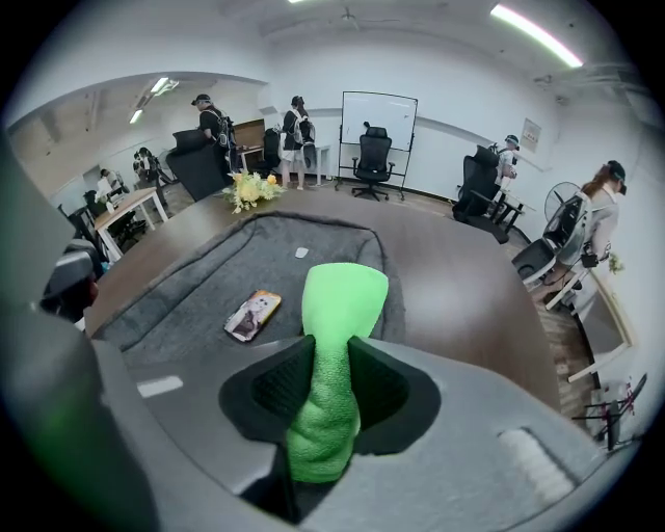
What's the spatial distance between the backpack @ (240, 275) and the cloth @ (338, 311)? approx 182 millimeters
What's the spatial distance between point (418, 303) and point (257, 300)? approx 232 millimeters
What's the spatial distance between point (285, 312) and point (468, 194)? approx 1781 millimeters
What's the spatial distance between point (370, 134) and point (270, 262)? approx 2730 millimeters
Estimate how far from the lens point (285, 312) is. 179 millimeters.
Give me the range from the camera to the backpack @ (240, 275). That's 217 millimeters.
